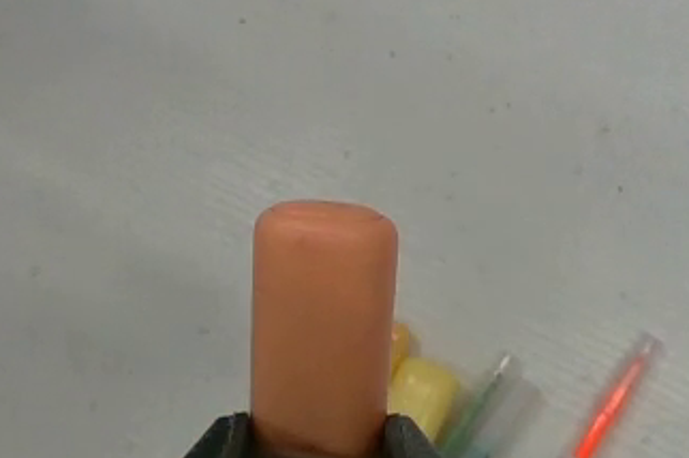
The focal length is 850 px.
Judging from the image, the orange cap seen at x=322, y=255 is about 0.040 metres long.
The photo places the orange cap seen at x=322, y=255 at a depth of 0.128 metres.
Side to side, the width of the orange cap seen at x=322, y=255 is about 0.022 metres.
